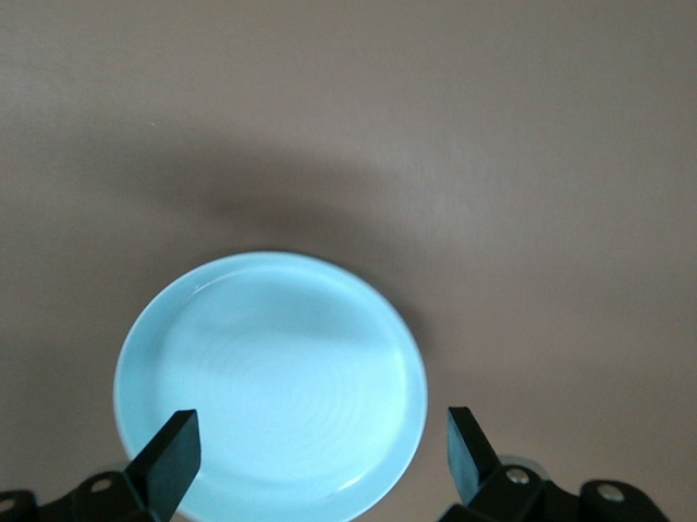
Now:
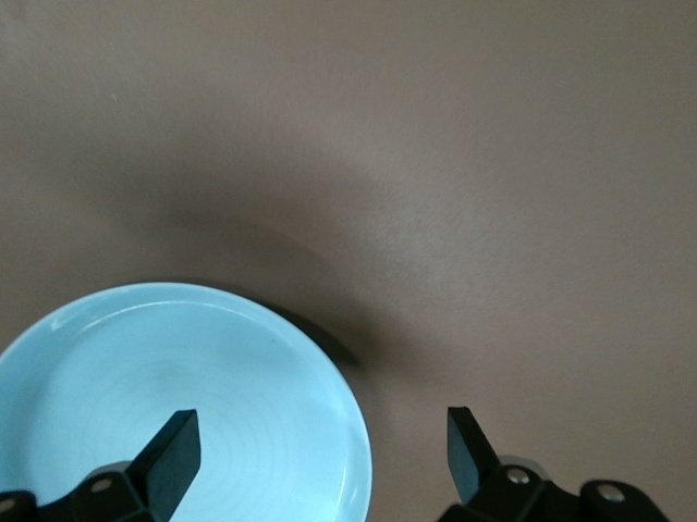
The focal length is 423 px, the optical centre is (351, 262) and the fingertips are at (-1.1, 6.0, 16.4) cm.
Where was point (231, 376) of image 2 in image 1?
[298, 333]
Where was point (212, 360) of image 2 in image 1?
[281, 320]
